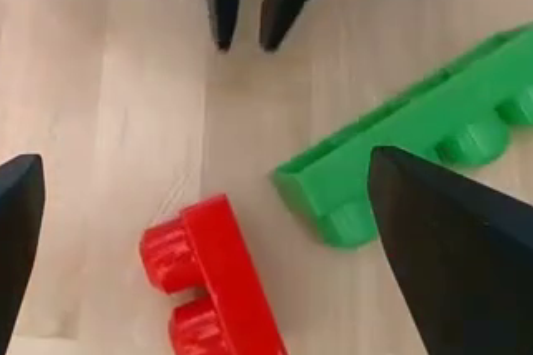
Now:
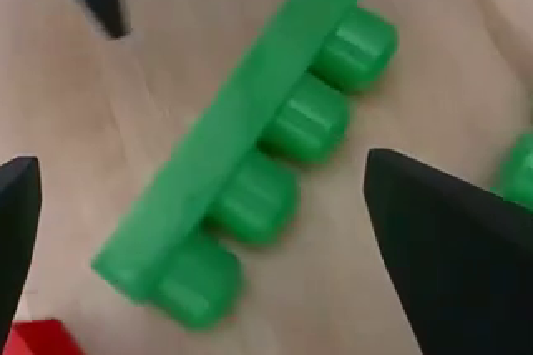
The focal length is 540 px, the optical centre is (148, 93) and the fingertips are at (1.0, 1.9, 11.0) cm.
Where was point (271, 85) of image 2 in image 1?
[459, 107]
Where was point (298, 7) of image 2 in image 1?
[508, 55]
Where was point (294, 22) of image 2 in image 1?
[500, 66]
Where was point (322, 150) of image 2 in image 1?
[473, 166]
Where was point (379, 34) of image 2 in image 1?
out of view
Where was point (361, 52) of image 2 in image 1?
out of view
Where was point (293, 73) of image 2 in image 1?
[481, 105]
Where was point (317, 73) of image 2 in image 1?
[499, 111]
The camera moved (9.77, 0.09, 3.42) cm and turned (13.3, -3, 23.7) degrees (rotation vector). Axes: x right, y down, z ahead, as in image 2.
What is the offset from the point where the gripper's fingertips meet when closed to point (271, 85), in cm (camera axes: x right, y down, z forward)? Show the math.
Same point in image 1: (459, 107)
Lens distortion: small
Corrected for the turn = (459, 107) rotated by (-13.3, 3, -23.7) degrees = (503, 95)
Disparity in x = 503 - 271 = 232 px
Pixels from centre = 503 - 148 = 355 px
Depth = (focal length × move right - pixels from centre × move ahead) / disparity = (540 × 9.77 - 355 × 3.42) / 232 = (5275.8 - 1214.1) / 232 = 4061.7 / 232 = 17.5 cm
Right of the camera = (x - centre x) × depth / focal length = (271 - 148) × 17.5 / 540 = 4.0 cm
Down from the camera = (y - centre y) × depth / focal length = (85 - 93) × 17.5 / 540 = -0.3 cm
From the fingertips = (right, down, depth) - fingertips = (4.0, -0.3, 17.5) - (1.0, 1.9, 11.0) = (3.0, -2.2, 6.5) cm
Would closing now pinch that exact spot? no
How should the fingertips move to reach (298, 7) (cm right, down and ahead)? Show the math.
Same point in image 1: (508, 55)
Lens distortion: small
Corrected for the turn = (508, 55) rotated by (-13.3, 3, -23.7) degrees = (520, 28)
Disparity in x = 520 - 298 = 222 px
Pixels from centre = 520 - 148 = 372 px
Depth = (focal length × move right - pixels from centre × move ahead) / disparity = (540 × 9.77 - 372 × 3.42) / 222 = (5275.8 - 1272.24) / 222 = 4003.56 / 222 = 18.0 cm
Right of the camera = (x - centre x) × depth / focal length = (298 - 148) × 18.0 / 540 = 5.0 cm
Down from the camera = (y - centre y) × depth / focal length = (7 - 93) × 18.0 / 540 = -2.9 cm
From the fingertips = (right, down, depth) - fingertips = (5.0, -2.9, 18.0) - (1.0, 1.9, 11.0) = (4.0, -4.8, 7.0) cm
Would closing now pinch that exact spot? no
